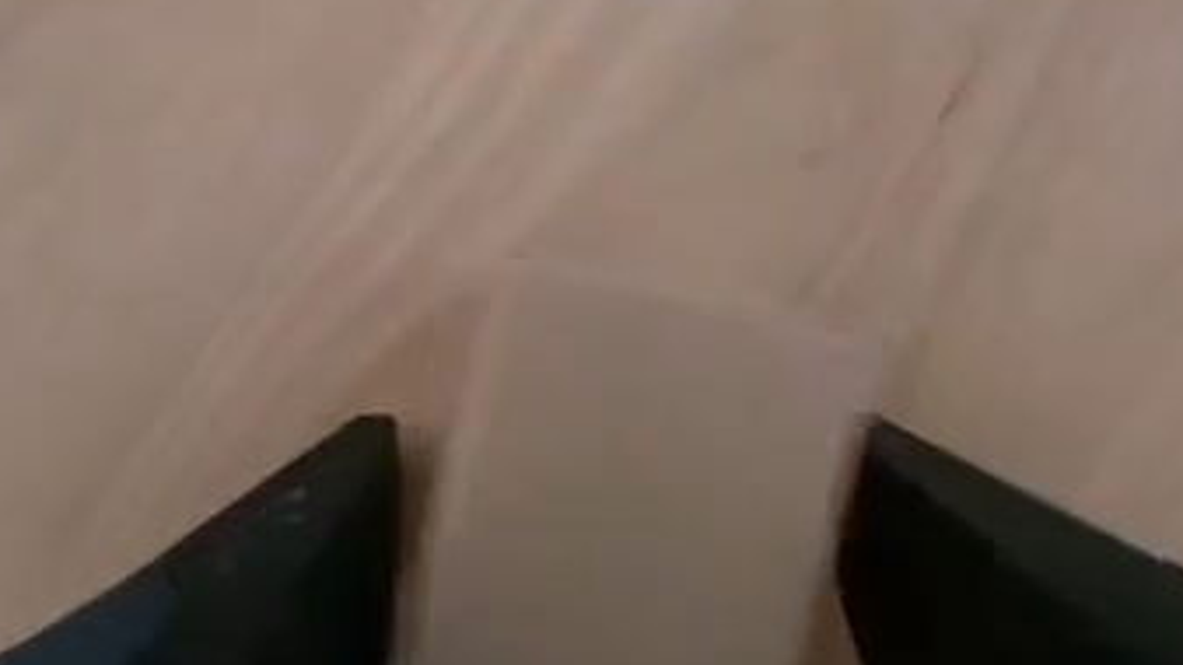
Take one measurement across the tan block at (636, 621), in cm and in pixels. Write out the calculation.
True size ≈ 3.3 cm
Edges: (420, 577), (800, 655)
Size in the image = √((800 - 420)² + (655 - 577)²) = 388 px
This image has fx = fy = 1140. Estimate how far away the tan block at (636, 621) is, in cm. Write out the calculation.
Depth = focal length · true size / size in the image = 1140 · 3.3 / 388 = 9.7 cm
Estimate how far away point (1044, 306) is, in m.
0.110
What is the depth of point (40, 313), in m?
0.109
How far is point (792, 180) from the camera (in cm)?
11.1
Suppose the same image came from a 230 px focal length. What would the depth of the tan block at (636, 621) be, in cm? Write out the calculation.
Depth = focal length · true size / size in the image = 230 · 3.3 / 388 = 2.0 cm
